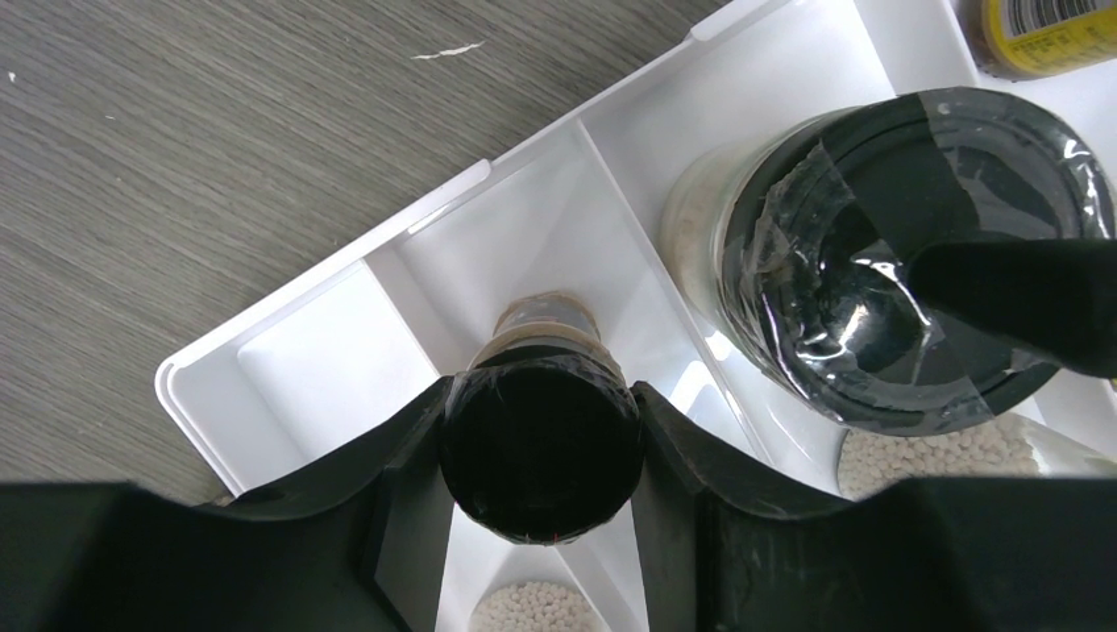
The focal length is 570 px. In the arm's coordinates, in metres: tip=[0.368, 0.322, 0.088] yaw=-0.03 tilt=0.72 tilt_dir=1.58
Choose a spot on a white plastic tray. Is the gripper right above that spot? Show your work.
White plastic tray: at (308, 349)
Where the gripper would land: (540, 391)
Offset right in the picture ≈ -0.093 m
Offset up in the picture ≈ -0.004 m
Picture right, in the arm's axes = (cos(yaw), sin(yaw)) = (cos(-0.03), sin(-0.03)) = (1.000, -0.030)
Picture up, in the arm's axes = (-sin(yaw), cos(yaw)) = (0.030, 1.000)
Move = offset right · picture right + offset up · picture up = -0.093 · (1.000, -0.030) + (-0.004) · (0.030, 1.000) = (-0.093, -0.001) m
New position = tip + move = (0.368, 0.322) + (-0.093, -0.001) = (0.275, 0.321) m
Distance to move = √((-0.093)² + (-0.001)²) = 0.093 m
Lined up (within 0.02 m)? 0.093 ≥ 0.02, so no
